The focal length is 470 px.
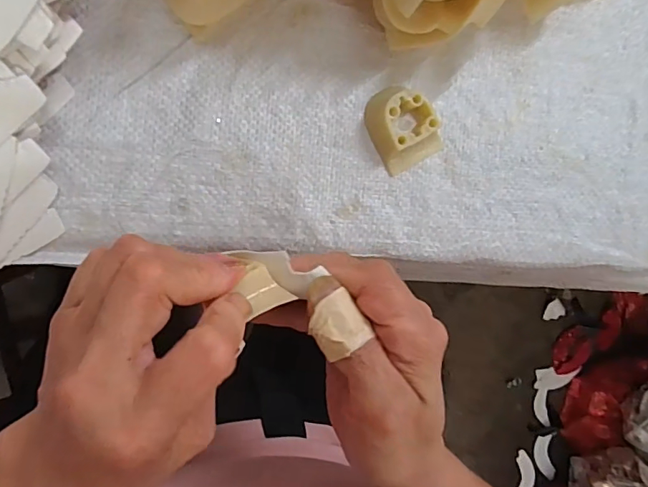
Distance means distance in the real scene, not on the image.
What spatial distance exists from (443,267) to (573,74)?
0.488ft

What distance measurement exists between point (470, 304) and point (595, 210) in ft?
2.768

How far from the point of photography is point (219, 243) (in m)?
0.259

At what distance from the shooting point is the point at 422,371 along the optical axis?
0.186m

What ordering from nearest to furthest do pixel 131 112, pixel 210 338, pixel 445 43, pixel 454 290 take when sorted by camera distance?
1. pixel 210 338
2. pixel 131 112
3. pixel 445 43
4. pixel 454 290

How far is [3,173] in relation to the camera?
0.214 m

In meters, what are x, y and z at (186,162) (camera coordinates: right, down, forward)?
(-0.076, -0.044, 0.252)

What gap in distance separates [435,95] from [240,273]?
179 mm

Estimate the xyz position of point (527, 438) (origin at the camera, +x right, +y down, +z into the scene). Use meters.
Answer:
(0.482, 0.465, 1.145)

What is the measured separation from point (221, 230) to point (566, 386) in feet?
3.746

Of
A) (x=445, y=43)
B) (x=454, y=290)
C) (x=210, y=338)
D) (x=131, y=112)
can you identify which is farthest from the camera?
(x=454, y=290)

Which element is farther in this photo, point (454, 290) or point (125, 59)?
point (454, 290)

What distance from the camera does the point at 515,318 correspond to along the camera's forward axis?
3.723ft

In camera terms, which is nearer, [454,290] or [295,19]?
[295,19]

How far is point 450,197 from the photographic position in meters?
0.293

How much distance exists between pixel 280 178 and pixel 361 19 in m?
0.106

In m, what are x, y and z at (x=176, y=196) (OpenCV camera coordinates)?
(-0.081, -0.025, 0.251)

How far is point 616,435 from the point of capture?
108.9 centimetres

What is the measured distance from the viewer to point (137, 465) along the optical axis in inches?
5.69

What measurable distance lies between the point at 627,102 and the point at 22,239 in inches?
14.82

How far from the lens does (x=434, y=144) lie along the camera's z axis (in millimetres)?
289

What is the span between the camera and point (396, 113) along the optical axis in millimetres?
266

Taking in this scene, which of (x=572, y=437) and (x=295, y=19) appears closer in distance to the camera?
(x=295, y=19)
